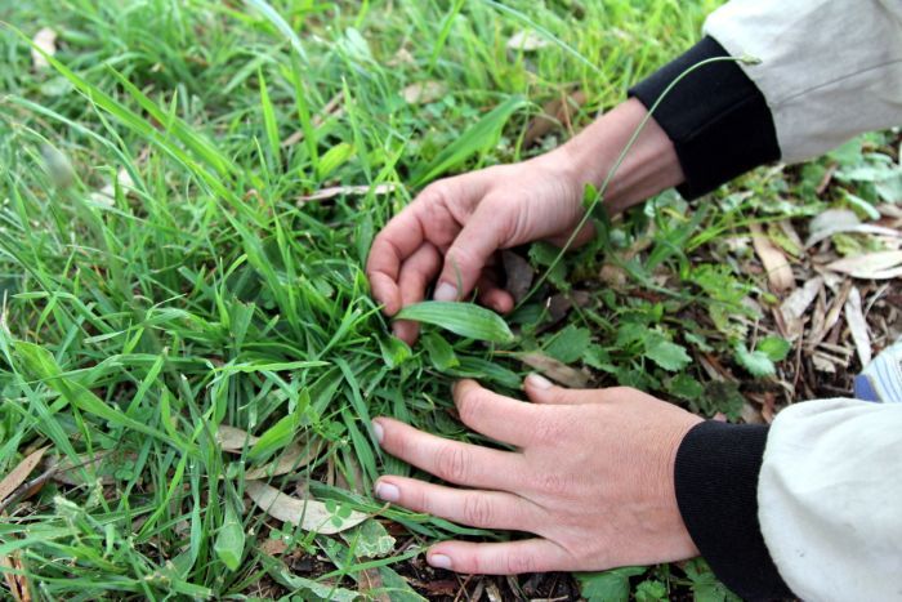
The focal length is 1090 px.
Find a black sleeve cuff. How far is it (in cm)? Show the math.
Location: (711, 117)
Endpoints: (678, 58), (741, 173)
Apparent size = sqrt((741 - 678)^2 + (173 - 58)^2) = 131 px
Physical size ≈ 7.5 cm
Distance = focal length * physical size / apparent size = 1090 * 7.5 / 131 = 62.4 cm
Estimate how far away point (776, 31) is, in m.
0.59
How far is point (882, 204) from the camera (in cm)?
74.5
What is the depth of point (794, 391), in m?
0.65
